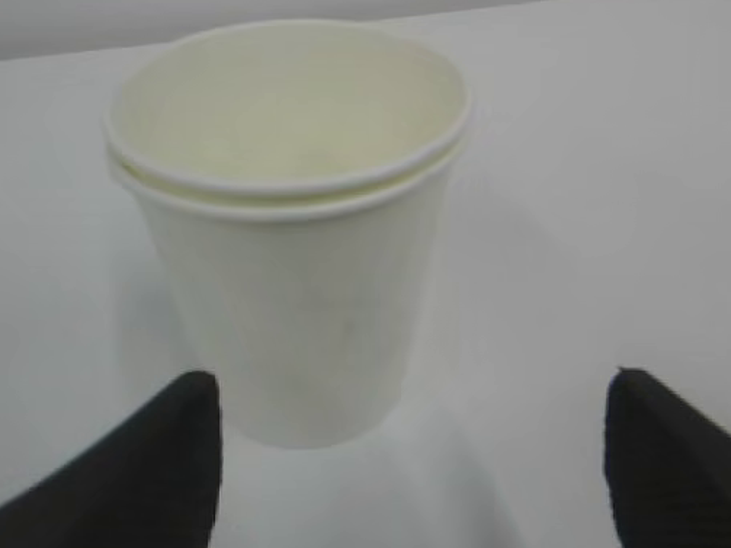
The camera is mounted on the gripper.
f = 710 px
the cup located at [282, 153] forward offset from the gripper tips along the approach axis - 8 cm.
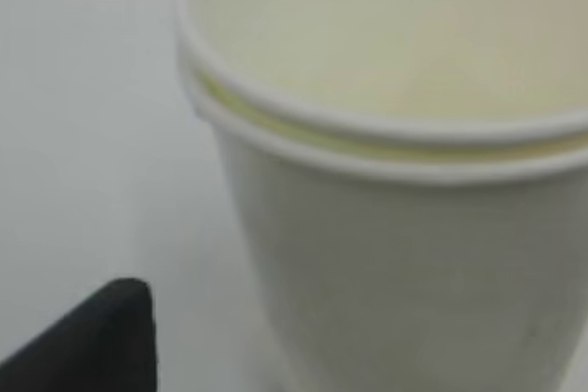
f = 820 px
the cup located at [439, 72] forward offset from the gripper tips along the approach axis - 4 cm.
